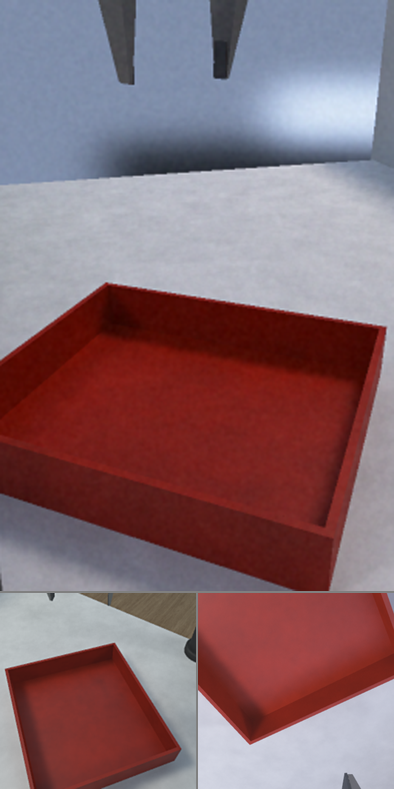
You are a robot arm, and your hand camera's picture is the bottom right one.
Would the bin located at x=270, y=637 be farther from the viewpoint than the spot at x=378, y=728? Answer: no
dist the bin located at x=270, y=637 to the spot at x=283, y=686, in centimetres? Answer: 8.4 centimetres
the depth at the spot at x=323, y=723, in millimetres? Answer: 474 millimetres
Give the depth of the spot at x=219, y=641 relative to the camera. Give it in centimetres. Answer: 37.1 centimetres
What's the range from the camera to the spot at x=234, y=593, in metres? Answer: 0.336 metres
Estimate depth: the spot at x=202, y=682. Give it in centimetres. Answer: 36.6 centimetres
